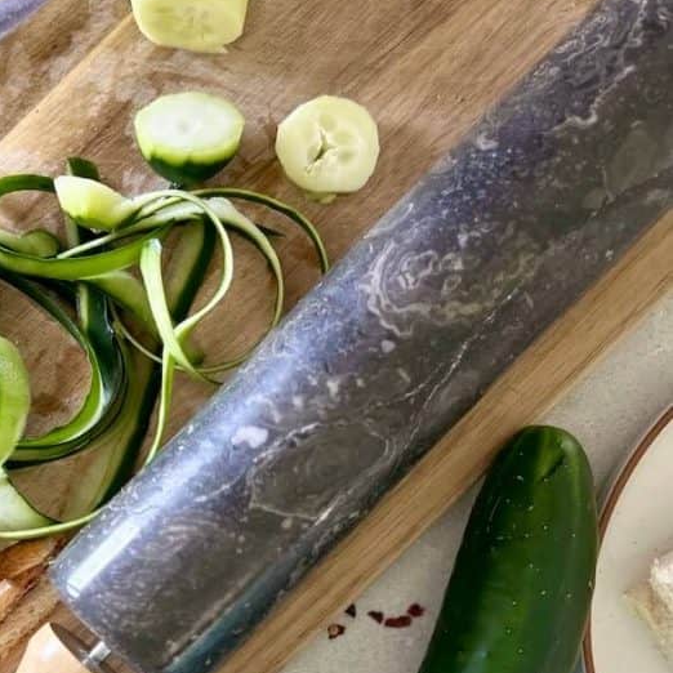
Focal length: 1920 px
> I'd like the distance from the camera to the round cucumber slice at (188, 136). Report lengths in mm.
620
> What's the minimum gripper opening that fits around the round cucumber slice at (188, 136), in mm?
34
